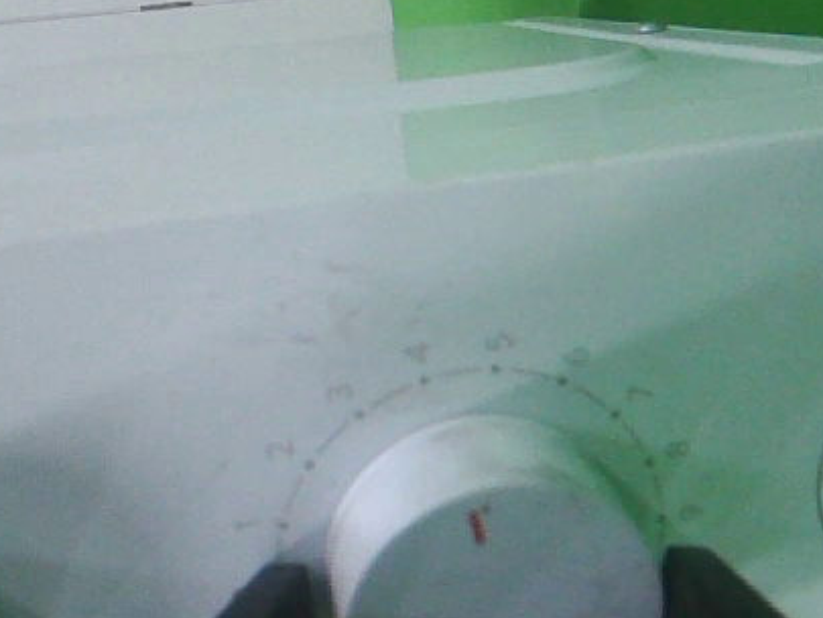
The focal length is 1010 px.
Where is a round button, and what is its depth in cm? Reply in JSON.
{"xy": [496, 590], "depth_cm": 10.7}
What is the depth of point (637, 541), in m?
0.109
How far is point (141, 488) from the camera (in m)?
0.114
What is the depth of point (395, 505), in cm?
10.7
